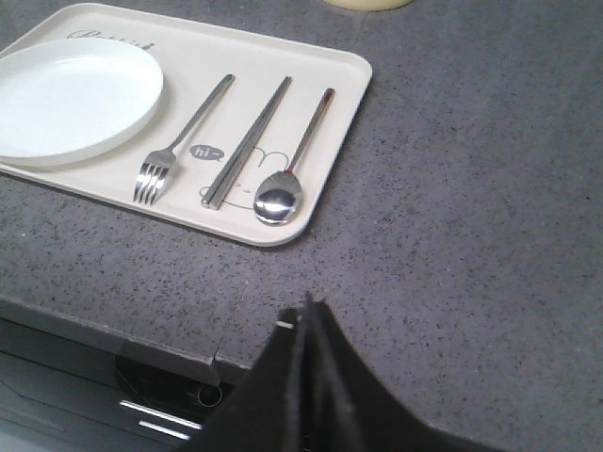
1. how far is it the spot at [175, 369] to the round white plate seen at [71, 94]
11.9 in
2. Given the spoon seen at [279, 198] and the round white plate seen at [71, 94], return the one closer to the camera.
the spoon
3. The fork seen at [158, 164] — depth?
15.1 in
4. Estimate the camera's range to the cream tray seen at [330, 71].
19.6 in
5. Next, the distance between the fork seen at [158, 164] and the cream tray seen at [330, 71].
8.6 in
